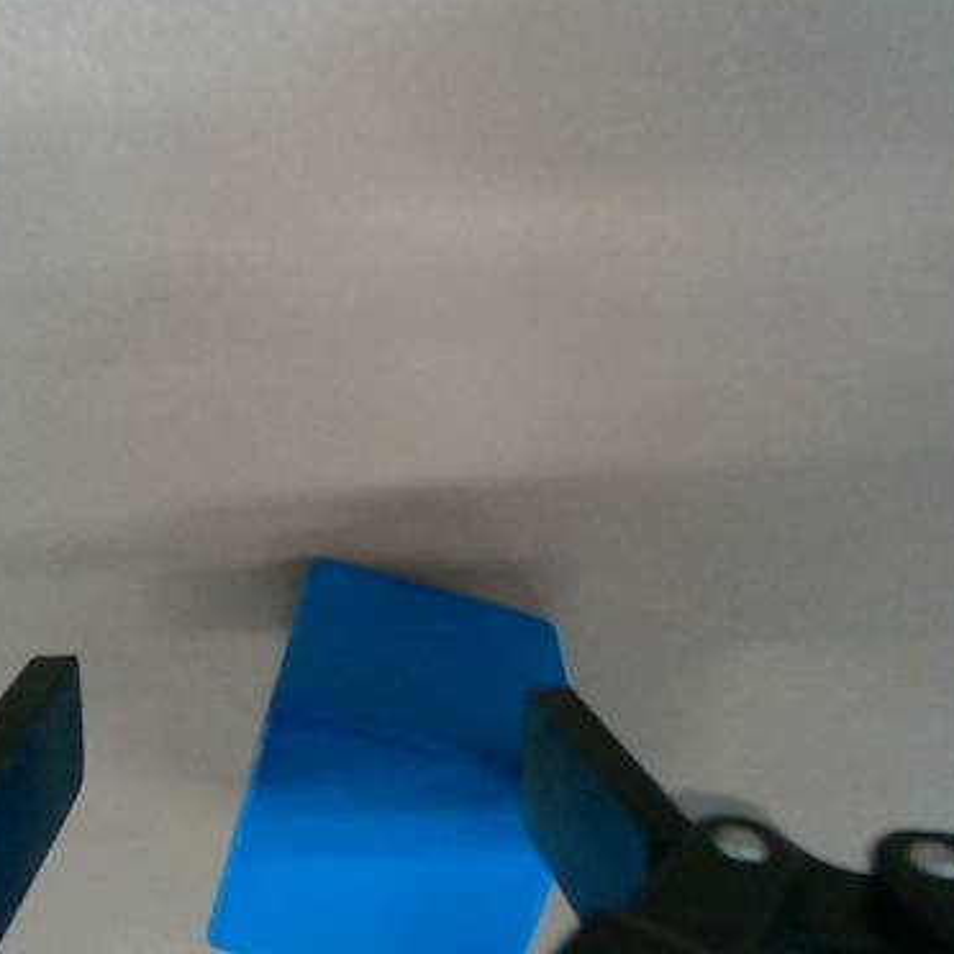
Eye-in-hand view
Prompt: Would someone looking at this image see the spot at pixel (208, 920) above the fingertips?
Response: No.

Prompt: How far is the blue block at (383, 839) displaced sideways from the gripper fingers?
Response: 1.1 cm right.

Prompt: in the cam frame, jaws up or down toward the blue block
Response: Down.

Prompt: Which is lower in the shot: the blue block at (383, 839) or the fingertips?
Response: The blue block at (383, 839).

